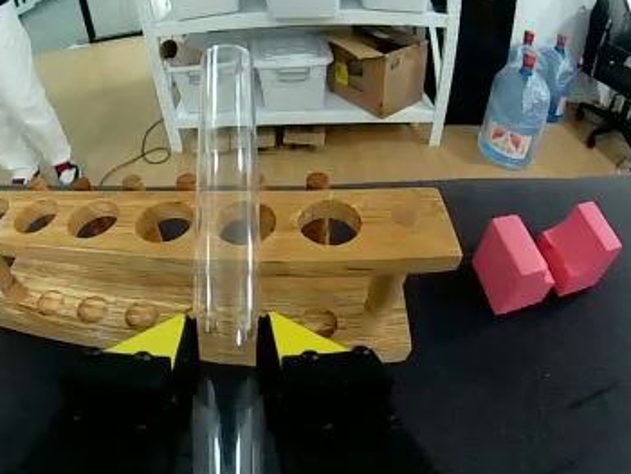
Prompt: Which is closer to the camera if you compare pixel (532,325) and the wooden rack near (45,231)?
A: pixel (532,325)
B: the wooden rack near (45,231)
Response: B

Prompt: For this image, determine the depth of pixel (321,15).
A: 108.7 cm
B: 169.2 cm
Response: A

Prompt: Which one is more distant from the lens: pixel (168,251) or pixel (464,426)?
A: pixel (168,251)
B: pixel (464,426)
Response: B

